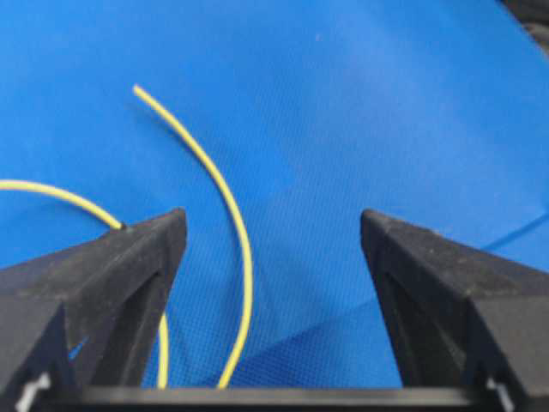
Pixel column 519, row 76 and pixel column 218, row 233: which is further from the camera?
pixel column 519, row 76

Determine whether pixel column 215, row 132 is located at a distance greater than 4 in from the camera. Yes or no?
yes

Camera-to-pixel column 81, row 92 range (inches)?
8.4 in

Depth comparison between pixel column 253, row 141 and pixel column 203, row 378: which is farther?
pixel column 253, row 141

How far off is pixel column 203, row 378 from pixel column 253, row 141 (inches)?
3.5 in

Where along the depth axis is pixel column 135, row 217, counting from the camera (inches)?
7.5 in

